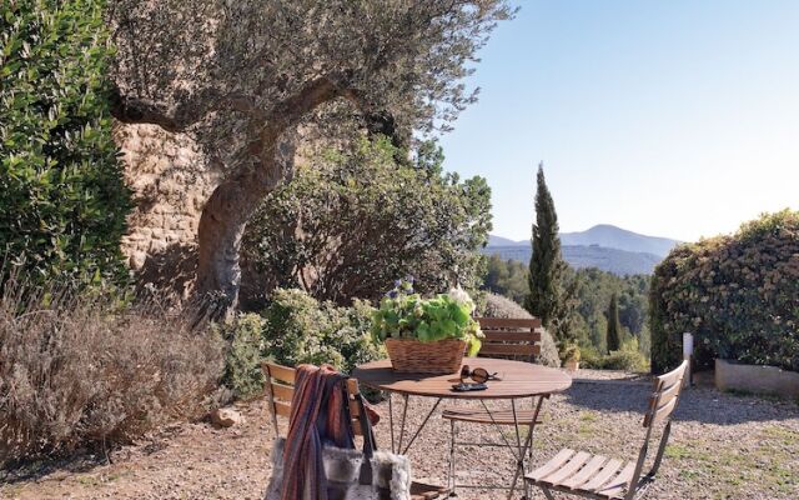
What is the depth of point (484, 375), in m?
3.23
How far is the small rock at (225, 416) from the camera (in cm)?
518.4
